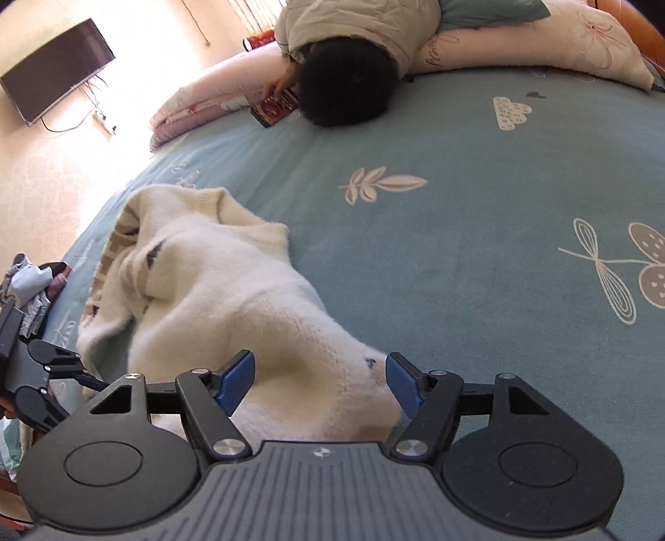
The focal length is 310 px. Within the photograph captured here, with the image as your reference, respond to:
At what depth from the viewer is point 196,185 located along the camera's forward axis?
0.64m

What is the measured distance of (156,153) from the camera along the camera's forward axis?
3.877ft

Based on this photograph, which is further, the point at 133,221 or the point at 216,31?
the point at 216,31

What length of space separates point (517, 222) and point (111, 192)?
204.0cm

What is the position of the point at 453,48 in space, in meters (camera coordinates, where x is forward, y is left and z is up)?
(0.512, -0.299, 0.549)

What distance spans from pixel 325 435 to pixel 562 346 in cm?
19.0

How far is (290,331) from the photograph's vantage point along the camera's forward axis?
173 mm

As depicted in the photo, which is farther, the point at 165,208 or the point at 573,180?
the point at 165,208

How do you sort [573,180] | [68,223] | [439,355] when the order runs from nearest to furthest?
[439,355], [573,180], [68,223]

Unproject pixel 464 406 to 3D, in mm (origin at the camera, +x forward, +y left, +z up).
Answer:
(82, -42, -36)

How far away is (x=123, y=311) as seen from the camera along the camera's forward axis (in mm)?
418

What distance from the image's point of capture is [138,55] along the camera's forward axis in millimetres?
1409

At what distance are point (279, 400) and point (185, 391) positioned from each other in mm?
105

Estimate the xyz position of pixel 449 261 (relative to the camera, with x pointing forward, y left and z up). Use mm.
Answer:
(274, -118, 23)

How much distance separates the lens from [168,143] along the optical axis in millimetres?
1207

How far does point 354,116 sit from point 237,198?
0.26m

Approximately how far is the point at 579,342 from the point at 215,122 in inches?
48.15

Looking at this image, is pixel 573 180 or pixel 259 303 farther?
pixel 573 180

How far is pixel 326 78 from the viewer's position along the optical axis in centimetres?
46.4

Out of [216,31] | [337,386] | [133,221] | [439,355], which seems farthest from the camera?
[216,31]

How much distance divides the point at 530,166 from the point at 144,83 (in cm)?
231.0

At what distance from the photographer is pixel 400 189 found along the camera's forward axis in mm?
360

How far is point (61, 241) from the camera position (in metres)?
1.30
